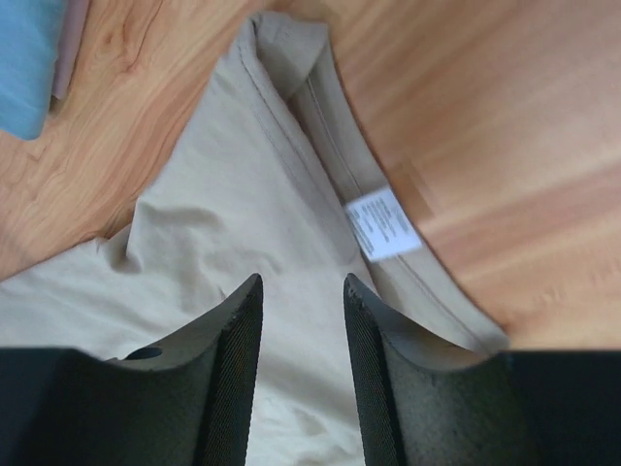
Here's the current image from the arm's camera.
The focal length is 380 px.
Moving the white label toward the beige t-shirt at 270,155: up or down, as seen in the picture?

up

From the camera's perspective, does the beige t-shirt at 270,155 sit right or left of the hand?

left

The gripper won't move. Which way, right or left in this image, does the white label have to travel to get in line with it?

left

